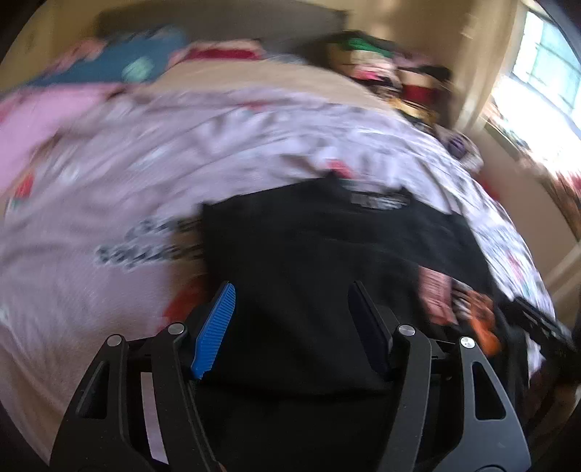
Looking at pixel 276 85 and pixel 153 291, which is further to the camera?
pixel 276 85

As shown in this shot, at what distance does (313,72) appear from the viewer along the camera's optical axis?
108.4cm

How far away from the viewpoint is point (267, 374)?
0.12 meters

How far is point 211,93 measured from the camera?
0.39 metres

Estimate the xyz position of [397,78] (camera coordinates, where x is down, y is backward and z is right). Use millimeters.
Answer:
(-1091, -1186, 769)

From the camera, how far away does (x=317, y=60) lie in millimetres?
1426

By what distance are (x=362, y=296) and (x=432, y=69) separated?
6.764ft

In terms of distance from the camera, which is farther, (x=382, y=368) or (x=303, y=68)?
(x=303, y=68)

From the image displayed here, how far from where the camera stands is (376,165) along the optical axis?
370 millimetres

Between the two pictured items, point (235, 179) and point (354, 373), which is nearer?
point (354, 373)

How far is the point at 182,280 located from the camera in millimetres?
169

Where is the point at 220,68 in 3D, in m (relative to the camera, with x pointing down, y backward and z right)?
(-0.789, -0.833, -0.334)

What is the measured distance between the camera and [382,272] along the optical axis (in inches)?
7.55

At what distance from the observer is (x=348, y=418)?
11.2 cm

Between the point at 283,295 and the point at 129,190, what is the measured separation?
0.21 m

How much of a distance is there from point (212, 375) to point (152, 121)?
0.41 meters

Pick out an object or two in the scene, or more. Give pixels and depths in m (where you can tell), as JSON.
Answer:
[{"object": "lilac bedspread", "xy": [108, 254], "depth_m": 0.159}, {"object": "black garment", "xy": [326, 247], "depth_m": 0.199}, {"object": "orange cuff", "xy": [483, 326]}]

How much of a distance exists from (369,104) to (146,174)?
86.7cm
